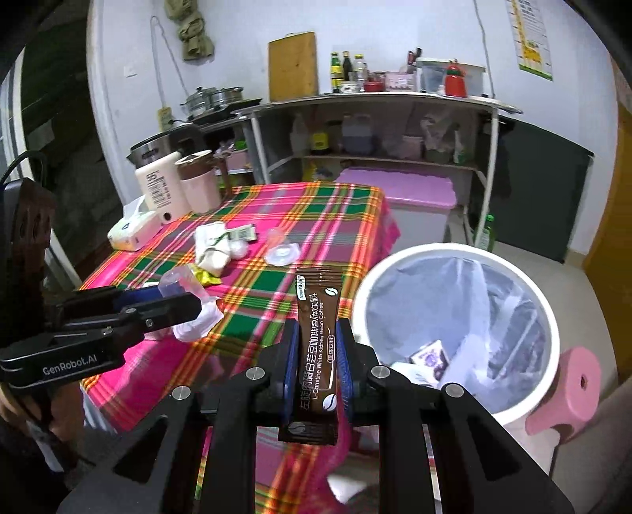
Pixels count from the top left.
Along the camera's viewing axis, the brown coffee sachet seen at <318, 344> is 107 mm out.
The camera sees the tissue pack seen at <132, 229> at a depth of 409 mm.
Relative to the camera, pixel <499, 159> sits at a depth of 824 mm.
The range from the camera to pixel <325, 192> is 486 mm.
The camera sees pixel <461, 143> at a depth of 872 mm.
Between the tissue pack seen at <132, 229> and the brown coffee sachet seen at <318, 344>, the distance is 504 mm.
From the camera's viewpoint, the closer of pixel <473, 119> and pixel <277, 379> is pixel <277, 379>.
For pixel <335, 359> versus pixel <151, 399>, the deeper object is pixel <151, 399>.
